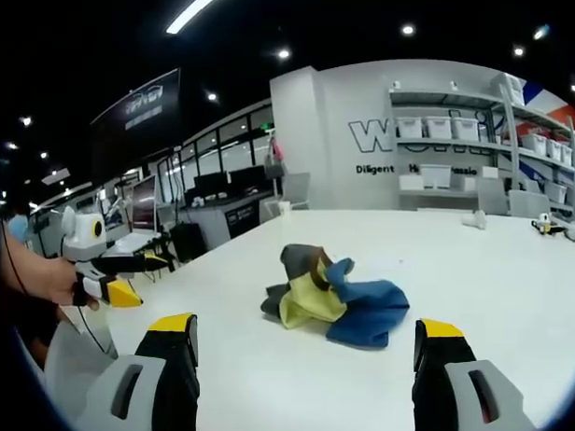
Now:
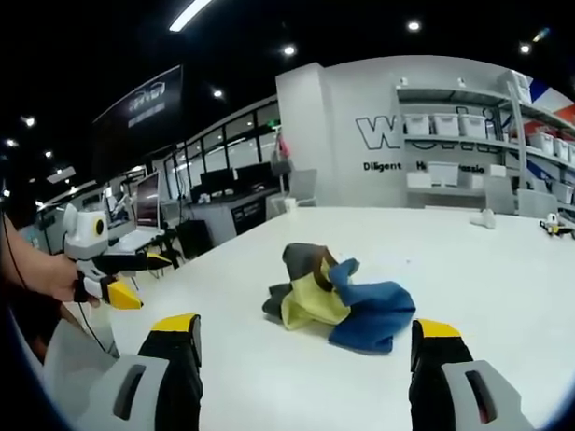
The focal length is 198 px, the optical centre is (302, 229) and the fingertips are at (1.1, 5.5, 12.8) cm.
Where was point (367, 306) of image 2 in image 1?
[362, 303]
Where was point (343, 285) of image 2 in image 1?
[340, 284]
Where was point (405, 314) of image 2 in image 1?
[399, 311]
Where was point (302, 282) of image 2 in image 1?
[300, 281]
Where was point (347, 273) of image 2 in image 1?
[343, 272]
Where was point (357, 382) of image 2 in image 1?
[355, 377]
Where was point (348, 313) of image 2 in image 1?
[345, 311]
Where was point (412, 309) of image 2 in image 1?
[405, 306]
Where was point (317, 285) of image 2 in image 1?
[314, 285]
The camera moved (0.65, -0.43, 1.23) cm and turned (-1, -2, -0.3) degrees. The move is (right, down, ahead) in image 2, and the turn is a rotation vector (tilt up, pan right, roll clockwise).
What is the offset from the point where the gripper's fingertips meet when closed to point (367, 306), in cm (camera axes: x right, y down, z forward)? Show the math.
Match in image 1: (362, 303)
Lens distortion: small
Without the rotation = (362, 303) rotated by (1, 2, 0.3) degrees = (369, 300)
Shift in y = 300 - 306 = -6 px, too small to triangulate
Estimated depth: about 28.5 cm
Right of the camera: about 10.3 cm
Down from the camera: about 12.1 cm
From the fingertips = (right, down, depth) - fingertips = (10.3, 12.1, 28.5) - (1.1, 5.5, 12.8) = (9.2, 6.6, 15.7) cm
Is that point where the fingertips would close? no
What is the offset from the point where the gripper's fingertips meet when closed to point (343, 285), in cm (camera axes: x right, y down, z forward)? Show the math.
Match in image 1: (340, 284)
Lens distortion: small
Without the rotation = (340, 284) rotated by (1, 2, 0.3) degrees = (347, 281)
Shift in x = 347 - 343 = 4 px, too small to triangulate
Estimated depth: about 26.6 cm
Right of the camera: about 5.8 cm
Down from the camera: about 7.9 cm
From the fingertips = (right, down, depth) - fingertips = (5.8, 7.9, 26.6) - (1.1, 5.5, 12.8) = (4.7, 2.4, 13.8) cm
Is that point where the fingertips would close? no
